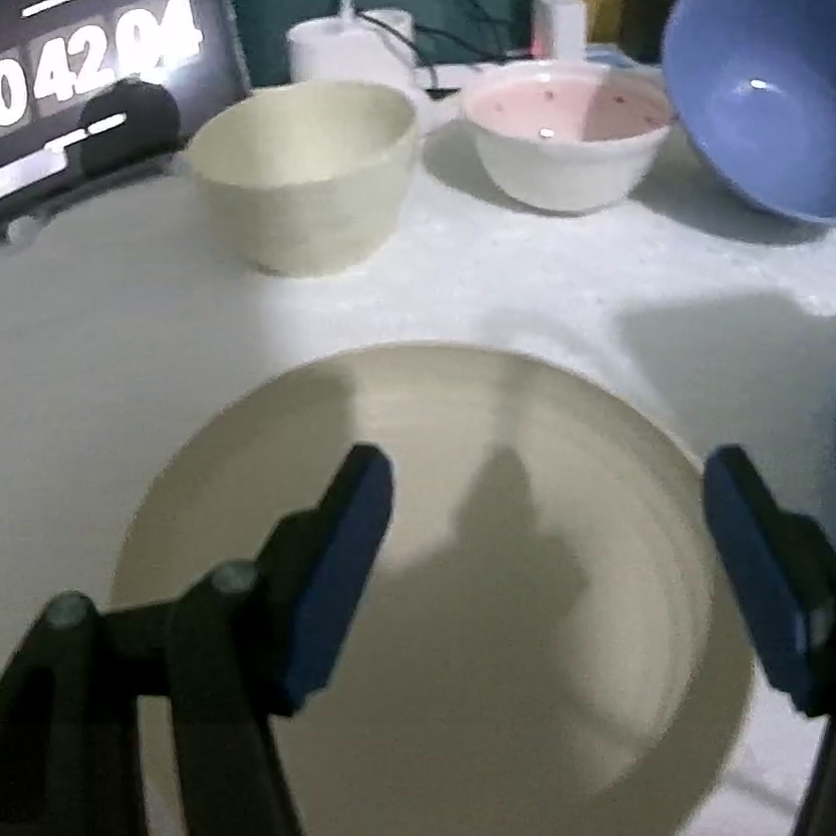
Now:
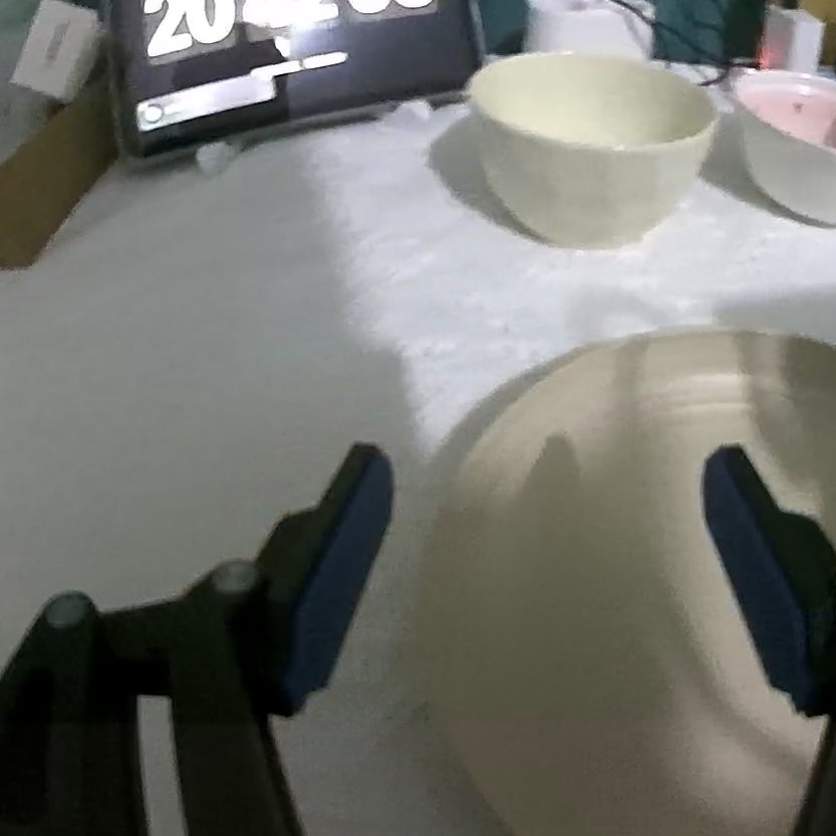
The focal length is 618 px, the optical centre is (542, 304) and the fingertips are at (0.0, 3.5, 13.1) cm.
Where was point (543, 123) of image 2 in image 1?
[248, 167]
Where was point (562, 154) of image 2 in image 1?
[264, 193]
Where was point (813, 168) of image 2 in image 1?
[534, 161]
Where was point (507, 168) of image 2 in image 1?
[222, 211]
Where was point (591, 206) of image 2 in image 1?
[292, 239]
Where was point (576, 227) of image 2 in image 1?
[293, 257]
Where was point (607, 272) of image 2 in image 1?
[326, 296]
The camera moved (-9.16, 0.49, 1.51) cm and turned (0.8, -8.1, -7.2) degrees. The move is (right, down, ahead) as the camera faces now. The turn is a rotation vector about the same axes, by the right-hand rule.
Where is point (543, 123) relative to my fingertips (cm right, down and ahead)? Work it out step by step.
In image 1: (248, 167)
Lens distortion: too large to triangulate
Depth by eye ≈ 33.2 cm
Right of the camera ≈ 0.1 cm
Down from the camera ≈ -10.0 cm
From the fingertips = (right, down, depth) − fingertips = (0.1, -10.0, 33.2) − (0.0, 3.5, 13.1) = (0.1, -13.5, 20.1) cm
Would closing now pinch that exact spot? no
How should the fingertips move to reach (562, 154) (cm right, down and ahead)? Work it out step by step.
In image 1: (264, 193)
Lens distortion: too large to triangulate
Depth by eye ≈ 24.2 cm
Right of the camera = (x − centre x) × depth / focal length = (562 − 542) × 24.2 / 618 = 0.8 cm
Down from the camera = (y − centre y) × depth / focal length = (154 − 304) × 24.2 / 618 = -5.9 cm
From the fingertips = (right, down, depth) − fingertips = (0.8, -5.9, 24.2) − (0.0, 3.5, 13.1) = (0.8, -9.4, 11.1) cm
Would closing now pinch that exact spot? no
